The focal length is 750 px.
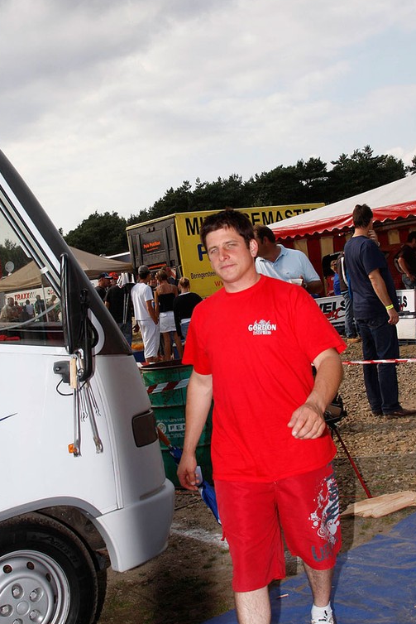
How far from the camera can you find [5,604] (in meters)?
3.30

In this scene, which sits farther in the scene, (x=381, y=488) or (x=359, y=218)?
(x=359, y=218)

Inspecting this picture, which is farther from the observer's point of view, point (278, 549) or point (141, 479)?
point (141, 479)

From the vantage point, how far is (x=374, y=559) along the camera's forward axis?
4.37 meters

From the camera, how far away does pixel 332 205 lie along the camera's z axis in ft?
68.7

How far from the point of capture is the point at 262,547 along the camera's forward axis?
9.82 feet

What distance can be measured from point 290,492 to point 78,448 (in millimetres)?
1005

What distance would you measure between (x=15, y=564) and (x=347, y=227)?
14765 millimetres

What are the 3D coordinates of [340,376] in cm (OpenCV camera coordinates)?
(53, 25, 299)

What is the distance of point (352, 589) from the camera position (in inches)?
157

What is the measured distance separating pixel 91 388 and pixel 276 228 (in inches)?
635

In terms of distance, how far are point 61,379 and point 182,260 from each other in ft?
66.9

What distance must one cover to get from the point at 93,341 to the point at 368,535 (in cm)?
245

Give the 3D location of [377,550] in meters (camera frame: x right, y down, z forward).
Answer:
(1.01, 1.42, 4.51)

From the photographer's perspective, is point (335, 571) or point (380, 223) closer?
point (335, 571)

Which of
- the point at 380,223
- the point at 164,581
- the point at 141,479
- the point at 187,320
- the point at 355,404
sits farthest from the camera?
the point at 380,223

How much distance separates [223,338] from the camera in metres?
3.06

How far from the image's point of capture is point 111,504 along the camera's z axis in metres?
3.48

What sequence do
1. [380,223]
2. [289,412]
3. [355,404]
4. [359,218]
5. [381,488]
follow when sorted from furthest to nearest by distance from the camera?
[380,223] > [355,404] > [359,218] > [381,488] > [289,412]

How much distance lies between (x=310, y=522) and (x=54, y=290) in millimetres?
1539

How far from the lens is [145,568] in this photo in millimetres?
4940

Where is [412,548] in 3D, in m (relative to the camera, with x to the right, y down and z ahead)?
(1.21, 1.40, 4.47)

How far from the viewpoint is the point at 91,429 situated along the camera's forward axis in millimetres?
3442
